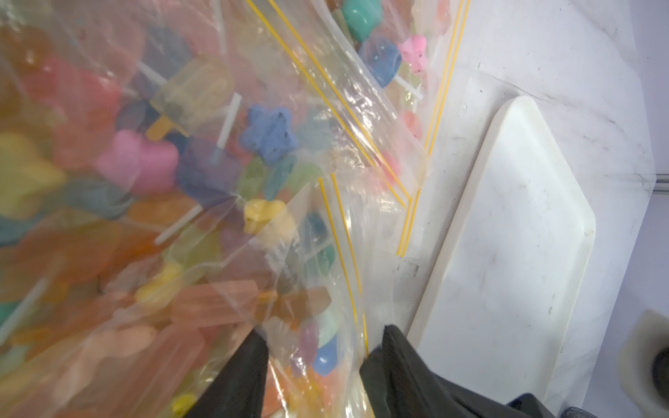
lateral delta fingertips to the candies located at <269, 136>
Left 2.5 cm
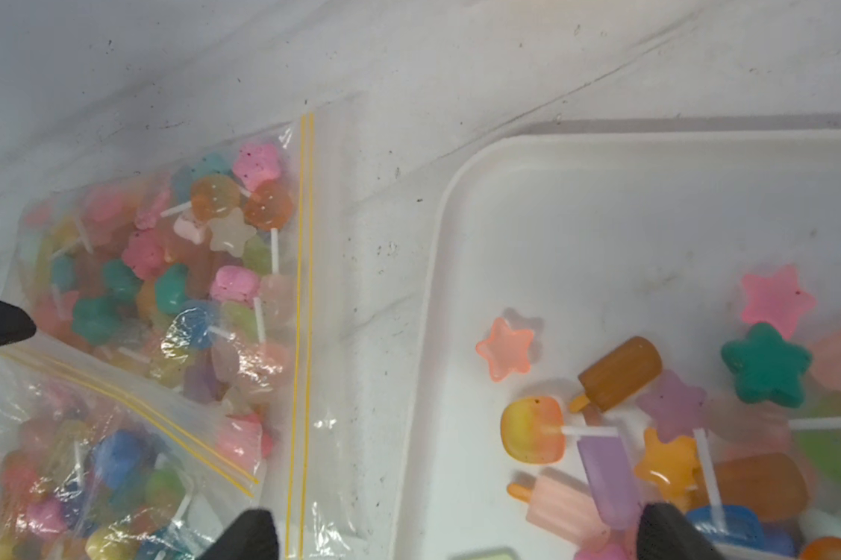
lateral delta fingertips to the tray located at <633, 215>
Right 6.7 cm
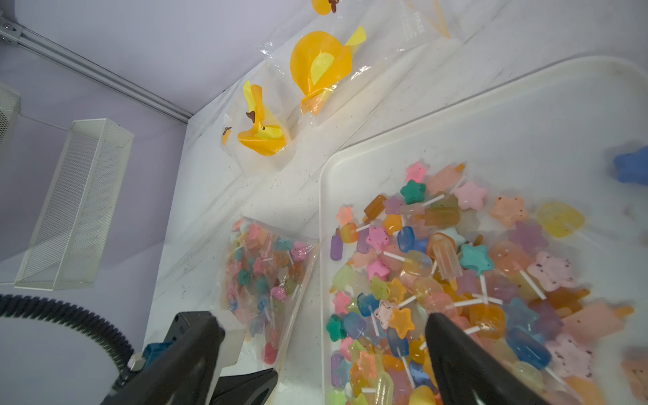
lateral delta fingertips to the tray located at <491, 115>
Right 15.3 cm
